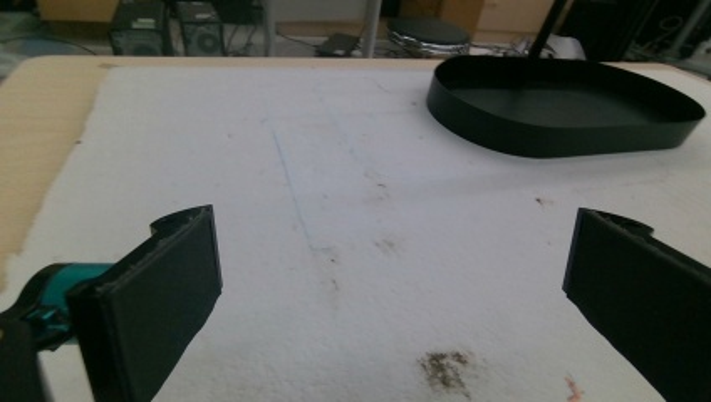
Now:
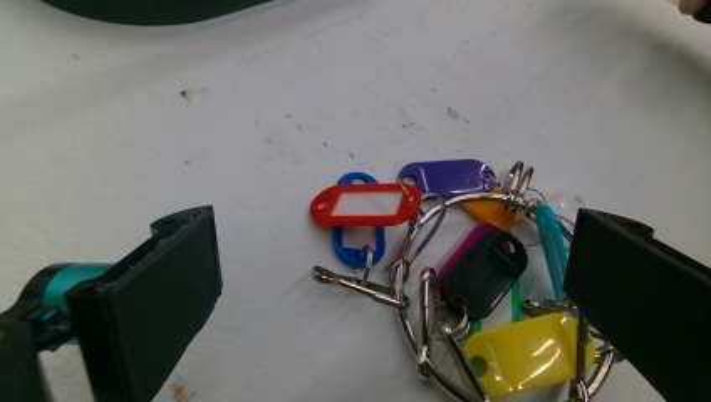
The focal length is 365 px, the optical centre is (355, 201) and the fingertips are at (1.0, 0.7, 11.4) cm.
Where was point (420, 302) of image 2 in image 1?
out of view
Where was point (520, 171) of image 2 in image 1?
out of view
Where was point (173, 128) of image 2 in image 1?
[535, 219]
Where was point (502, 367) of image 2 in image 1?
out of view
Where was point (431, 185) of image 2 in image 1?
out of view
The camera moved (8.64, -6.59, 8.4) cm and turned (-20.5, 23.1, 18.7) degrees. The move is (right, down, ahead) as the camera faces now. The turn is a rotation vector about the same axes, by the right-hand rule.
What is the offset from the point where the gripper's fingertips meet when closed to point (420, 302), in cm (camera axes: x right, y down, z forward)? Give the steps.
Same point in image 1: out of view, so can't triangulate
Depth: about 13.7 cm
Right of the camera = (x - centre x) * depth / focal length = (420 - 355) * 13.7 / 365 = 2.4 cm
Down from the camera = (y - centre y) * depth / focal length = (302 - 201) * 13.7 / 365 = 3.8 cm
From the fingertips = (right, down, depth) - fingertips = (2.4, 3.8, 13.7) - (1.0, 0.7, 11.4) = (1.4, 3.1, 2.3) cm
Between the fingers? no
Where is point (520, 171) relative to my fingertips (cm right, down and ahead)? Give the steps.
Same point in image 1: out of view, so can't triangulate
Depth: about 18.3 cm
Right of the camera = (x - centre x) * depth / focal length = (520 - 355) * 18.3 / 365 = 8.3 cm
Down from the camera = (y - centre y) * depth / focal length = (171 - 201) * 18.3 / 365 = -1.5 cm
From the fingertips = (right, down, depth) - fingertips = (8.3, -1.5, 18.3) - (1.0, 0.7, 11.4) = (7.3, -2.2, 6.9) cm
Between the fingers? no
